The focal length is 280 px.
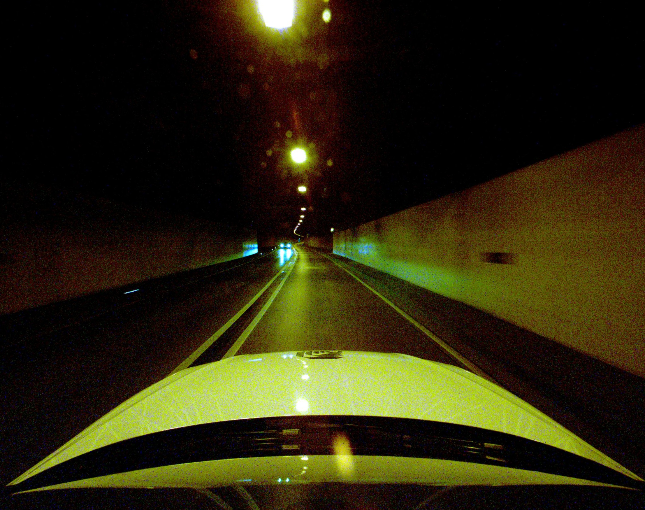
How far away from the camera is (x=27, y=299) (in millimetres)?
5930

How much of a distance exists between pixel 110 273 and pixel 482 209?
10203mm

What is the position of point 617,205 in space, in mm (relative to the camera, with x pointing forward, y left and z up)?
(3250, -3312, 550)

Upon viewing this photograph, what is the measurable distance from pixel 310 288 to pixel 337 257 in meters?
16.1

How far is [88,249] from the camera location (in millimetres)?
7542

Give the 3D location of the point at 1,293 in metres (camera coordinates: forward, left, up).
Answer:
(5.42, 6.32, -0.74)

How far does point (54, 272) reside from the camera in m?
6.53

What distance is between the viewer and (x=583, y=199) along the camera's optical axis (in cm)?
367

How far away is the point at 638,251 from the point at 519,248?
1.75 metres

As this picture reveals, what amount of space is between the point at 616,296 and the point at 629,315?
0.73 feet

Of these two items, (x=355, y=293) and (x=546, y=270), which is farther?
(x=355, y=293)

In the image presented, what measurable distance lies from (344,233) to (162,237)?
60.4 ft

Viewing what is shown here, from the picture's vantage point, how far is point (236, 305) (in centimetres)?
685

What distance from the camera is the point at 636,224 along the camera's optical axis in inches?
121

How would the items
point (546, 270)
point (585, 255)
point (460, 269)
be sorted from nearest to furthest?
point (585, 255), point (546, 270), point (460, 269)

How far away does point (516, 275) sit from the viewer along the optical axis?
192 inches

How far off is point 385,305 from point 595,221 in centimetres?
407

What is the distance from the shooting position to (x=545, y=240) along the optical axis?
14.0 ft

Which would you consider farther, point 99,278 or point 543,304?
point 99,278

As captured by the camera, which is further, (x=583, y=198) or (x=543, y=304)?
(x=543, y=304)

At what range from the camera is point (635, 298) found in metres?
3.09

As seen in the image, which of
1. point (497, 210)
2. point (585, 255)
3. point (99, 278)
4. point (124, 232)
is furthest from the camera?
point (124, 232)

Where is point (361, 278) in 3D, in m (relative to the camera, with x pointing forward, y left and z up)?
(11.92, -1.61, -0.95)
